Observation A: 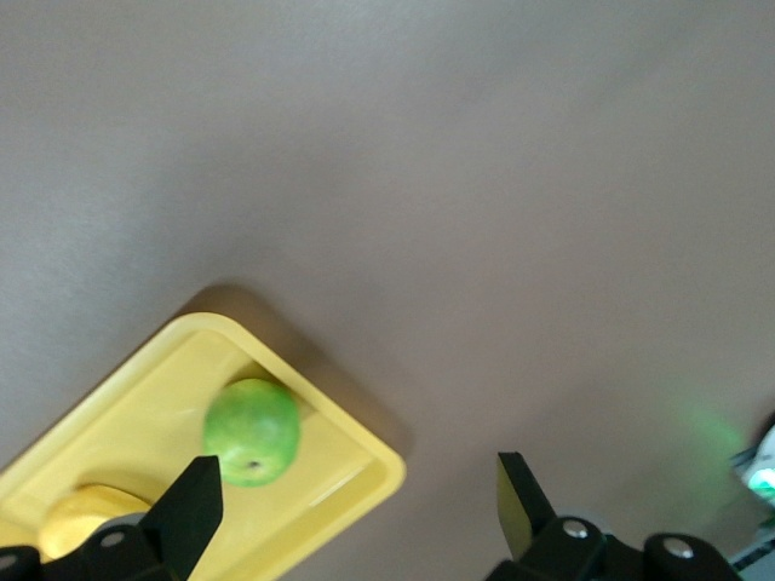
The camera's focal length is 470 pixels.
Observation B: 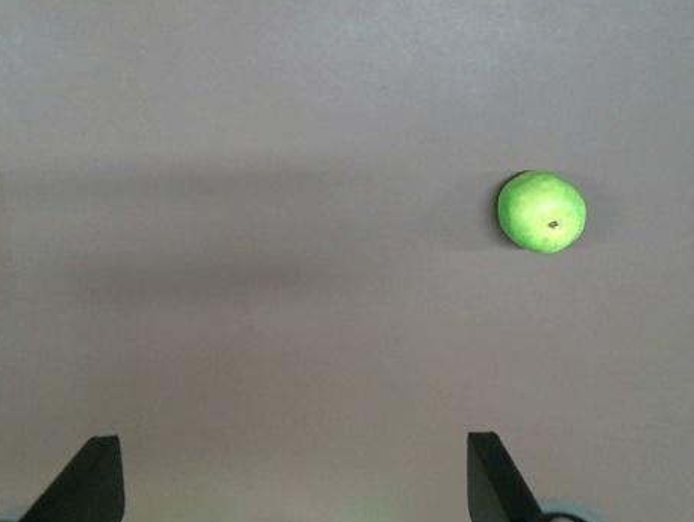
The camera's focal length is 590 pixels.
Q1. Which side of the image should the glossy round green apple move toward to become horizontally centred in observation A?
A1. right

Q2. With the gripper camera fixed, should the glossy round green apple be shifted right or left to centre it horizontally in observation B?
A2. left

